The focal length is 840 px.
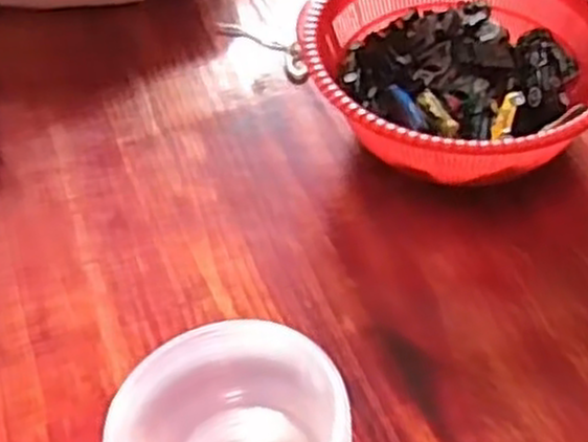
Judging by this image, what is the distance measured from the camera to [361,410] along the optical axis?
510 millimetres

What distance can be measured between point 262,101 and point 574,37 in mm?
259

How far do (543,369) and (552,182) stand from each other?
0.161m

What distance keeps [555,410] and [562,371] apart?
2.8 centimetres

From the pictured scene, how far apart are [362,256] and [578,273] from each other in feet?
0.494

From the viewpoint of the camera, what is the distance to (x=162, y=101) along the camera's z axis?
706mm

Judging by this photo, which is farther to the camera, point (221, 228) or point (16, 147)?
point (16, 147)

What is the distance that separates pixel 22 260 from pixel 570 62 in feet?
1.400

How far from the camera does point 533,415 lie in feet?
1.636

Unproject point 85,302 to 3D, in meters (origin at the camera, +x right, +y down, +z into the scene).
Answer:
(-0.135, 0.053, 0.580)

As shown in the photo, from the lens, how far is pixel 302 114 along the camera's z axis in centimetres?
68.6

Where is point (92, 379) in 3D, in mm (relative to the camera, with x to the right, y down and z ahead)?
(-122, 97, 542)

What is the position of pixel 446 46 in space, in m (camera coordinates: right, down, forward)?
(0.117, -0.135, 0.636)

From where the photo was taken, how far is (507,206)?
23.58 inches

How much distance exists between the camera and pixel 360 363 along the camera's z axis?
1.737 feet

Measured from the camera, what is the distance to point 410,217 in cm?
60.7

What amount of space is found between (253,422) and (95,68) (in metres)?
0.362

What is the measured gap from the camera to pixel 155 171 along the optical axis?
65.4 cm

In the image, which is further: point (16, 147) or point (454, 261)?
point (16, 147)

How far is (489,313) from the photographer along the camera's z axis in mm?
547

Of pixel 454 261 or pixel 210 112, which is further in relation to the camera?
pixel 210 112
